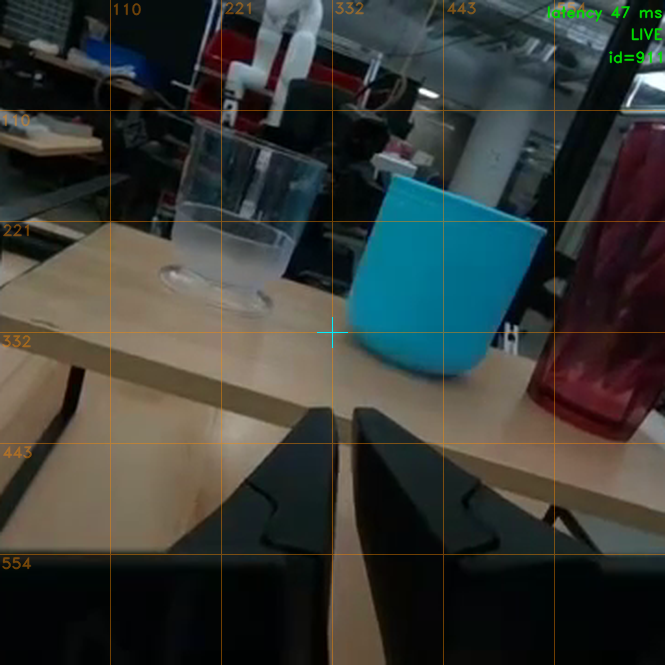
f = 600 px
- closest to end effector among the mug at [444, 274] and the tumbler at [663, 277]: The mug.
